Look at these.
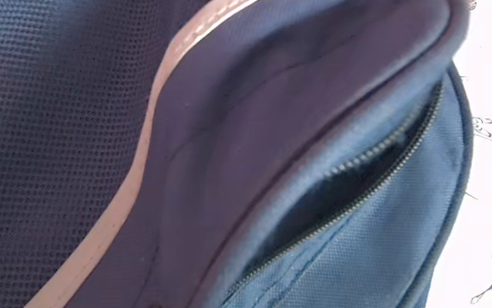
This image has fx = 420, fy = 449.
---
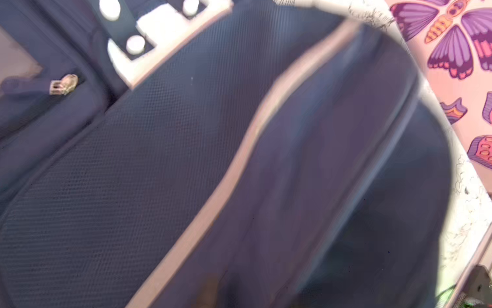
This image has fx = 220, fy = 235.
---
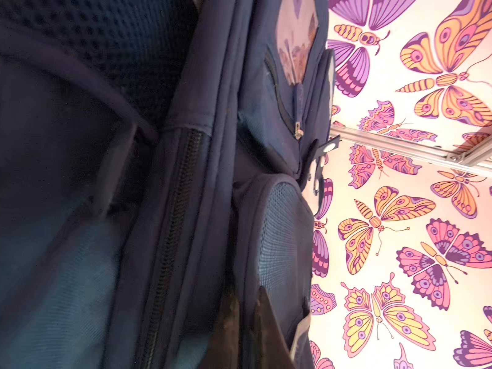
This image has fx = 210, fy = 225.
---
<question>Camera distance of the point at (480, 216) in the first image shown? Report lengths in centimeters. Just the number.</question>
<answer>39.1</answer>
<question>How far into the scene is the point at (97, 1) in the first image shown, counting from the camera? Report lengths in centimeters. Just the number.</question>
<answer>15.3</answer>
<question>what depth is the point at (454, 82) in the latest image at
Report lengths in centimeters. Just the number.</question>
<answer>43.5</answer>
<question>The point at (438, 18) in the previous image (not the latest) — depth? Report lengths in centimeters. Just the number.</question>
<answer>47.5</answer>
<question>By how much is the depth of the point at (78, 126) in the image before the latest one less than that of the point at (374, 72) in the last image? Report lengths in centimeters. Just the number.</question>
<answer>35.2</answer>
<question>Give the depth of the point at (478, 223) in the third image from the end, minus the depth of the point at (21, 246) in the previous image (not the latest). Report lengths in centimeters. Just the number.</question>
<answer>27.1</answer>
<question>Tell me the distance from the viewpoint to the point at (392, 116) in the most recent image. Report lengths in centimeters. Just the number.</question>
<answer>60.9</answer>
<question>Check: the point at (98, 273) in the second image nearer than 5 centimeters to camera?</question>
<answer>No</answer>
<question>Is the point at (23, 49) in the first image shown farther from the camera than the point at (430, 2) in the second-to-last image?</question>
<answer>No</answer>
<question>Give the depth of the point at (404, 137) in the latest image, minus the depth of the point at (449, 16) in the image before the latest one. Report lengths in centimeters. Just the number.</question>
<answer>22.3</answer>
